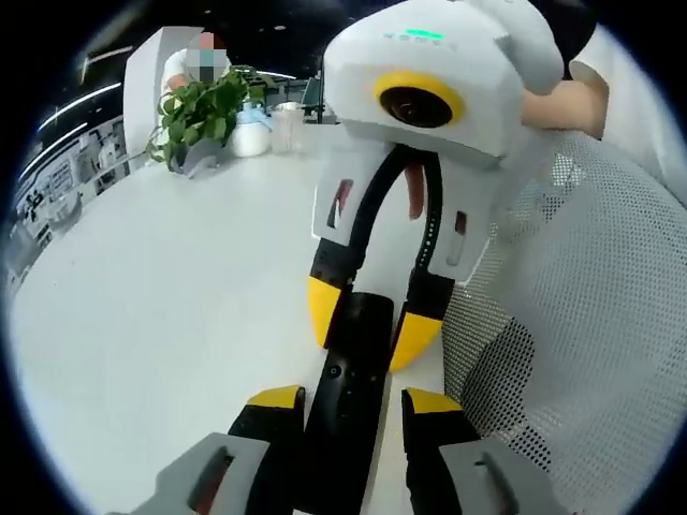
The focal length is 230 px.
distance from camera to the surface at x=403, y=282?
21 centimeters

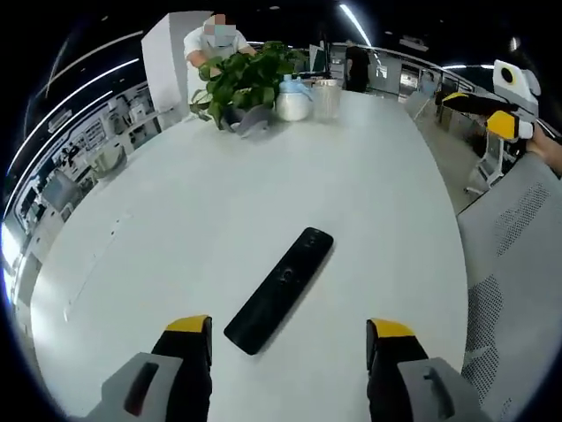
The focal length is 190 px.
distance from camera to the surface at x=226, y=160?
39 centimeters

